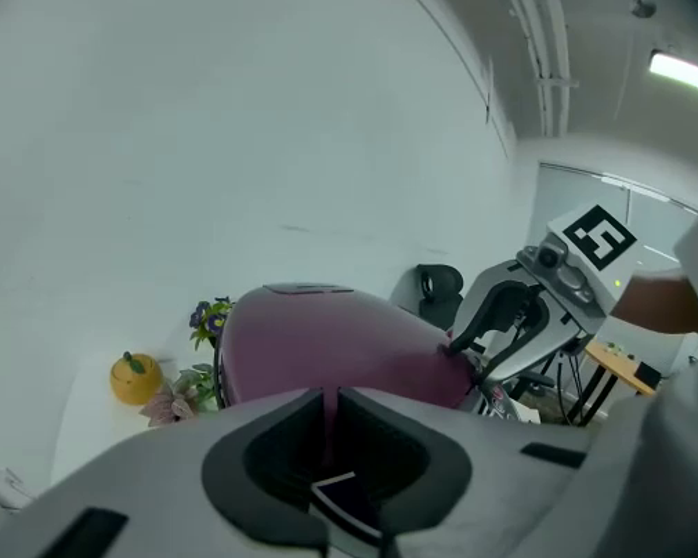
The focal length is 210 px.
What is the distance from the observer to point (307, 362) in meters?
0.13

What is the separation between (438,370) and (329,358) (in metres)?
0.09

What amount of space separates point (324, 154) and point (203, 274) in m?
0.39

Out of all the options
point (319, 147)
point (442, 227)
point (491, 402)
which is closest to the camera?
point (491, 402)

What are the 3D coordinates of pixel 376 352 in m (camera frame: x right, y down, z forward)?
(0.020, 0.051, 0.140)

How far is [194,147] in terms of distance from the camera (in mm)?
279

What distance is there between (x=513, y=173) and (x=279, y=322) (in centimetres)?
270.9

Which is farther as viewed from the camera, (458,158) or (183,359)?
(458,158)

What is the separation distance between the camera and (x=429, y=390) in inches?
5.33

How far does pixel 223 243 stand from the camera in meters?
0.37

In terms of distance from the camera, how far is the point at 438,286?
2.782 ft

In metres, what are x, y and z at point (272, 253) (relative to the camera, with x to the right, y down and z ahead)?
(-0.171, -0.059, 0.451)

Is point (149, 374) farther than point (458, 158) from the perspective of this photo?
No

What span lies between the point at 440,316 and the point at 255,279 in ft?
2.44

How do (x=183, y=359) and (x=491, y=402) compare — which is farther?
(x=183, y=359)

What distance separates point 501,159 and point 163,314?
224.8 centimetres

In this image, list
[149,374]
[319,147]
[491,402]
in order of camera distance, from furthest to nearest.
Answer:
[319,147] > [149,374] > [491,402]

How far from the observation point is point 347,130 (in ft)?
1.58

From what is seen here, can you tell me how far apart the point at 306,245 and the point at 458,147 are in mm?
951

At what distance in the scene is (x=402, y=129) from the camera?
24.11 inches

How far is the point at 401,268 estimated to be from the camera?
32.47 inches

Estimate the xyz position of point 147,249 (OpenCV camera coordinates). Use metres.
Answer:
(-0.354, -0.057, 0.274)

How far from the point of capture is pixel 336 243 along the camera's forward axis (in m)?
0.57
